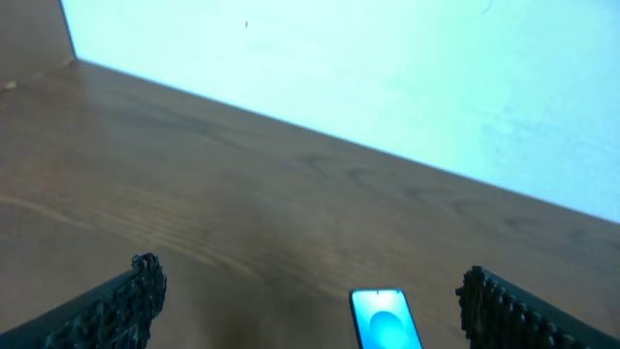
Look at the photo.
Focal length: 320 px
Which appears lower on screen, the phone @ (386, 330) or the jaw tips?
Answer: the phone @ (386, 330)
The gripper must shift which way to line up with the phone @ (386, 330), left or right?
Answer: right
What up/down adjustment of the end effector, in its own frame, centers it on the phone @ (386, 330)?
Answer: down 253 mm
